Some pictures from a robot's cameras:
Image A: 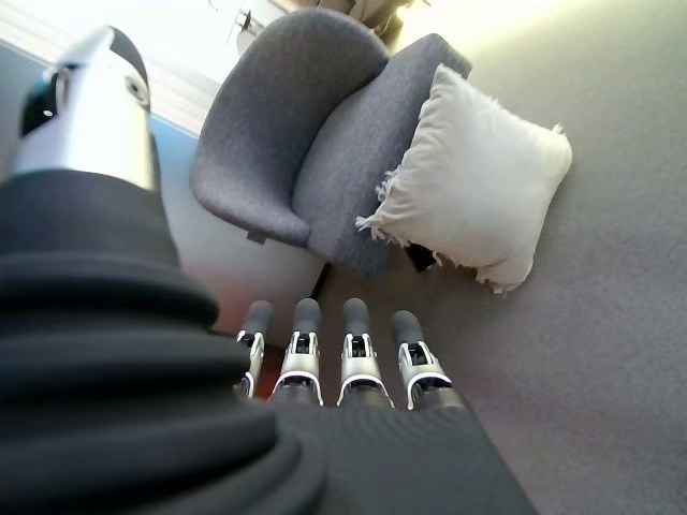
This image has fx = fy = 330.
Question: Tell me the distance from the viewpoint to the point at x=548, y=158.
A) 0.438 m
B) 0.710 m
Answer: B

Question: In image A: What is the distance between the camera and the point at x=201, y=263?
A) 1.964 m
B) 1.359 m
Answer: B

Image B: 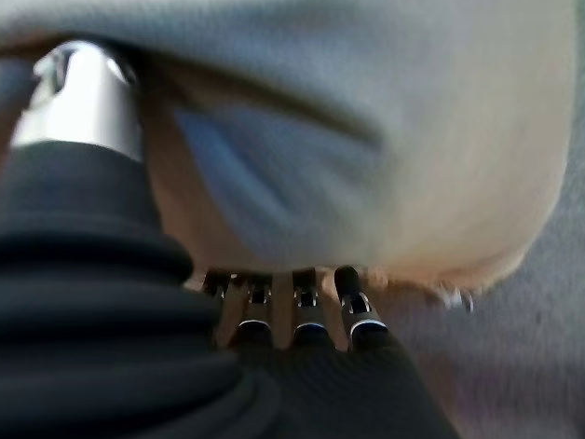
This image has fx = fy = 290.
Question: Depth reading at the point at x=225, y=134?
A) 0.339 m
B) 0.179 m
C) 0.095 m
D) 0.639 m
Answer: C

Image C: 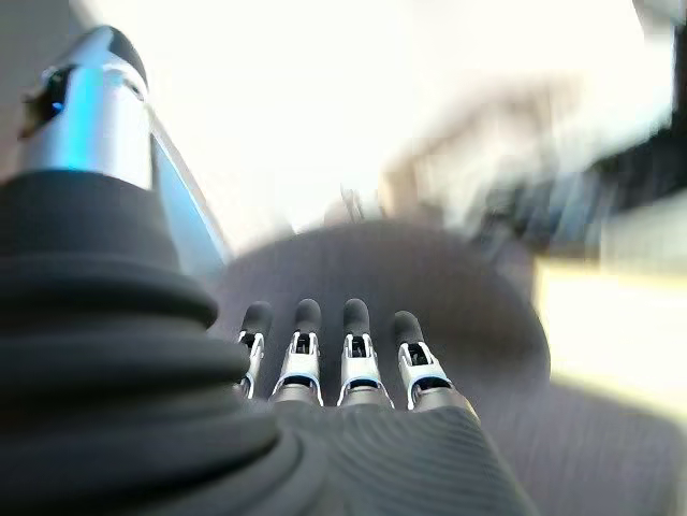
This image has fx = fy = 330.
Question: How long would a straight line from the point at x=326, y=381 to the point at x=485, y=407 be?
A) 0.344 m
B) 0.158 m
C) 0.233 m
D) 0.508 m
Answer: A

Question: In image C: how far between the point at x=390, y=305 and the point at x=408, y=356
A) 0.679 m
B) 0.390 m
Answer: A

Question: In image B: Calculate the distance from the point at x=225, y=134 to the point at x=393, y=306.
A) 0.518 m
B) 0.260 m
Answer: B

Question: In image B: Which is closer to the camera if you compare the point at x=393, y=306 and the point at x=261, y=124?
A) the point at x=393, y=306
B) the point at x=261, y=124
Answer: B

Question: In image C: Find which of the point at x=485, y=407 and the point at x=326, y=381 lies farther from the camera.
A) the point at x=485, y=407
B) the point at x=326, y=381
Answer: B

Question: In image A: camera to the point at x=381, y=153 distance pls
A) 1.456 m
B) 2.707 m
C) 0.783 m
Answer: C

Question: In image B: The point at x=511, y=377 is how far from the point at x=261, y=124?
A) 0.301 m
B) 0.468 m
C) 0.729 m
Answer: A

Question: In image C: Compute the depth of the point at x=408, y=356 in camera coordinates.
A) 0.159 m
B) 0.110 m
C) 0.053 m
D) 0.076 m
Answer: B

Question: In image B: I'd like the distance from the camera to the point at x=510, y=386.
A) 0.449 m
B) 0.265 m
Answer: B

